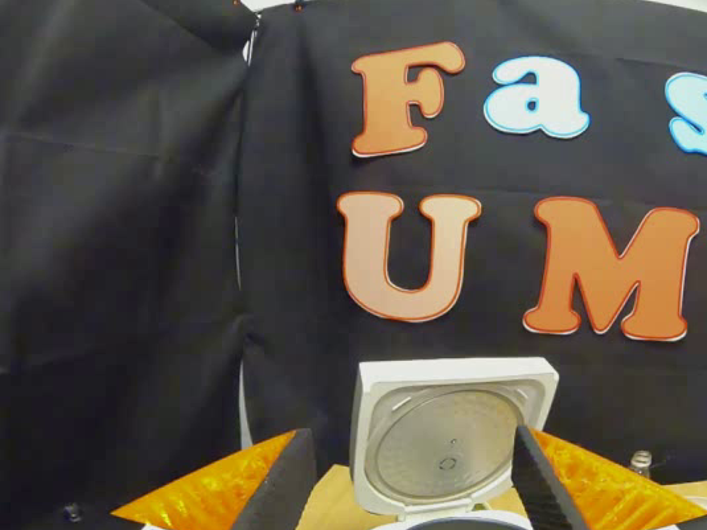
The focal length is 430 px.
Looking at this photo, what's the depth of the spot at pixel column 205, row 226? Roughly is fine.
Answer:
approximately 93 centimetres
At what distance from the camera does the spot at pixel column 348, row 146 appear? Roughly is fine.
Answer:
approximately 93 centimetres
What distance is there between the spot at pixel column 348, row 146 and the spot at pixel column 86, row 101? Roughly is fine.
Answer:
approximately 58 centimetres
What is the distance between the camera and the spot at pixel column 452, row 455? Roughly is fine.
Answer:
approximately 43 centimetres
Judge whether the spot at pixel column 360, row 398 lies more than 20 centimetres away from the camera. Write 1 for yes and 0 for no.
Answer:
1
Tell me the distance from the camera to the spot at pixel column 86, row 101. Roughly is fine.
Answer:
approximately 58 centimetres
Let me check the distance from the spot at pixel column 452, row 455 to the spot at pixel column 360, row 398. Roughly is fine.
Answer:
approximately 15 centimetres
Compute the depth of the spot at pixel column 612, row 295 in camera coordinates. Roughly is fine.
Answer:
approximately 72 centimetres
